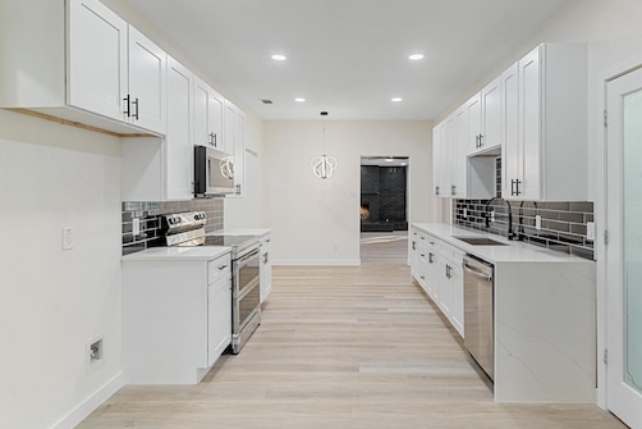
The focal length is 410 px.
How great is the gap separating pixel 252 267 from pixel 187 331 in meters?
1.11

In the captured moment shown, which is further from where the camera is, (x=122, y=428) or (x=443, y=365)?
(x=443, y=365)

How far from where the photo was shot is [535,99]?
2.64 meters

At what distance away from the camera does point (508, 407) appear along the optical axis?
8.36 feet

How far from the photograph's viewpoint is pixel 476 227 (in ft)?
17.0

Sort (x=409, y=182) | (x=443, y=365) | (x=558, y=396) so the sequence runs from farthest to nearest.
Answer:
1. (x=409, y=182)
2. (x=443, y=365)
3. (x=558, y=396)

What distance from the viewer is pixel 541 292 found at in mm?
2557

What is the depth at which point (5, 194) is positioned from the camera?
198cm

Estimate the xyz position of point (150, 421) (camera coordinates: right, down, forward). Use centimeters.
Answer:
(-100, 122, 254)

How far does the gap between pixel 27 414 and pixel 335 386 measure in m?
1.74

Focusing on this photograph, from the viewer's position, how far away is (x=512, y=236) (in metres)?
4.00

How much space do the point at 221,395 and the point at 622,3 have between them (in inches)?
138

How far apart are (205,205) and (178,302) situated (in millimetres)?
1986

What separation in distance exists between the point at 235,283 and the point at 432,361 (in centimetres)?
173

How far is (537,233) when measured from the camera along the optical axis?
136 inches

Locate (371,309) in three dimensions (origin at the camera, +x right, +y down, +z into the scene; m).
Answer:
(0.60, 1.10, 4.76)

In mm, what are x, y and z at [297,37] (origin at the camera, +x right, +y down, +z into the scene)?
(-203, -1564, 3551)

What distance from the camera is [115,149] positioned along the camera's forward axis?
288cm

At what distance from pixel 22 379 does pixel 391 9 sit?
3165 millimetres

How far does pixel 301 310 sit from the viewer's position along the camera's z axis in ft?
15.6

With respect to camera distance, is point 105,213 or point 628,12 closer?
point 628,12

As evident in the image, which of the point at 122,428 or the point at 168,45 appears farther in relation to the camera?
the point at 168,45

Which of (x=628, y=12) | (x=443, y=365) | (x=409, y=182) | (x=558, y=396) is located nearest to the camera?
(x=628, y=12)
